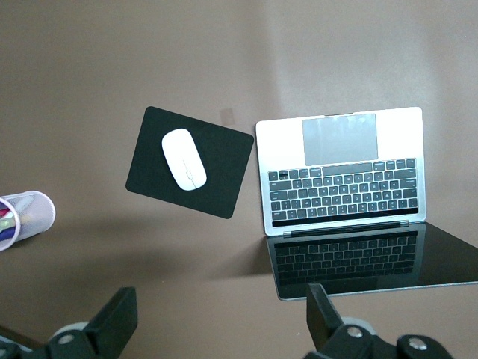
1. From the wrist camera, does the laptop at (347, 171) show up left or right of the gripper?
To bring the tool in line with the laptop at (347, 171), nudge it right.
2. How much more must the gripper move forward for its fingers to be level with the laptop at (347, 171)? (Unit: millimeters)
The approach-axis offset between the TCP and the laptop at (347, 171) is 370 mm.
3. Does pointing the jaws straight at the laptop at (347, 171) require an upward or a downward shift in the gripper camera image?
Judging by the wrist camera, the tool tip reaches alignment with the laptop at (347, 171) by moving up.
